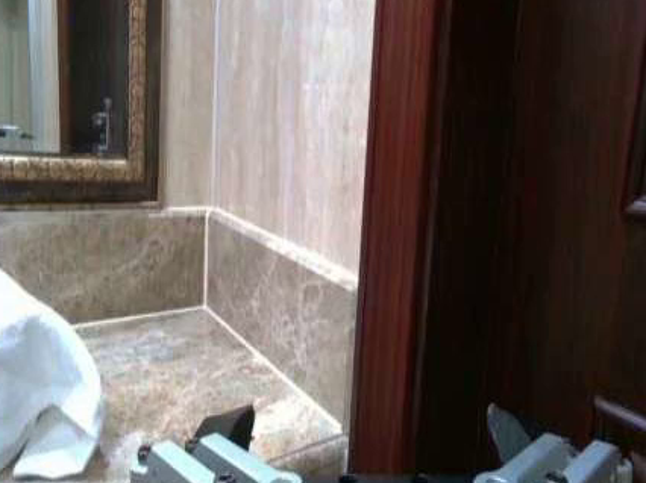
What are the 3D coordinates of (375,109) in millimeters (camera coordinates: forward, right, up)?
(452, 48, 91)

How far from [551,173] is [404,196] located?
0.447 ft

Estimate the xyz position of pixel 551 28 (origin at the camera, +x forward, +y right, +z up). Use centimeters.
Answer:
(43.6, 20.6, 14.4)

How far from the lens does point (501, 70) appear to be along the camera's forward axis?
0.453 m

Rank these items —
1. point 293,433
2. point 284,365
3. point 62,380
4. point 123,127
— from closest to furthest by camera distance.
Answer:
point 62,380
point 293,433
point 284,365
point 123,127

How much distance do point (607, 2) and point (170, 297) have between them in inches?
24.30

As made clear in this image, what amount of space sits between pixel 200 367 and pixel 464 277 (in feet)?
1.093

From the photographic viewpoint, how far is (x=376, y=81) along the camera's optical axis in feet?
1.478

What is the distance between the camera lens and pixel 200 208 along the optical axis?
76.6 centimetres

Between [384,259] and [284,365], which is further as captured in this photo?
[284,365]

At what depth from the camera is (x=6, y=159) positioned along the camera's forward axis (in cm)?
60.6

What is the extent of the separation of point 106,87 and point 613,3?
595mm

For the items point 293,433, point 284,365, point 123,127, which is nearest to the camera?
point 293,433

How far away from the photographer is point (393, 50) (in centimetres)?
43.6

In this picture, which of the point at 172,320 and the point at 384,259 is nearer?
the point at 384,259

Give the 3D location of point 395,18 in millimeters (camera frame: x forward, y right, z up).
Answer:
(433, 64, 147)

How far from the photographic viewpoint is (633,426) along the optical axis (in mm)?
386

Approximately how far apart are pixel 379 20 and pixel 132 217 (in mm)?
427

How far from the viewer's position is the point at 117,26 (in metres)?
0.661

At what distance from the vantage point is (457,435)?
19.18 inches

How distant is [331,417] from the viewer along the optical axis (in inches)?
20.57

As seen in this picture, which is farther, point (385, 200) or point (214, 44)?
point (214, 44)

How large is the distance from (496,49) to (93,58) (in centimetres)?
51.7
